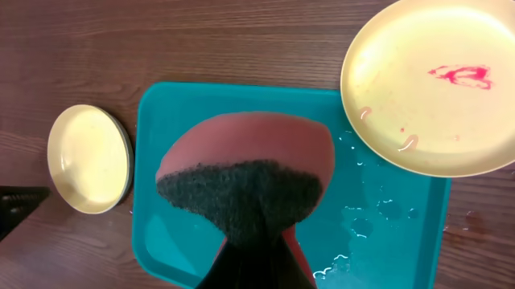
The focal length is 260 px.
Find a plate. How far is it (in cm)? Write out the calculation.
Position in the image: (90, 156)
Edges: (90, 106), (90, 213)
Apparent span = 213 - 106 = 107 px
True span ~ 18.3 cm
Depth = focal length * true span / apparent span = 260 * 18.3 / 107 = 44.5 cm
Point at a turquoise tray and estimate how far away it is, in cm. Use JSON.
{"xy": [368, 236], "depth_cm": 30.7}
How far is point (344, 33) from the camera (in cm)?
30.7
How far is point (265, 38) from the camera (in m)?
0.341
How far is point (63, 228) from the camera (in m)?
0.504
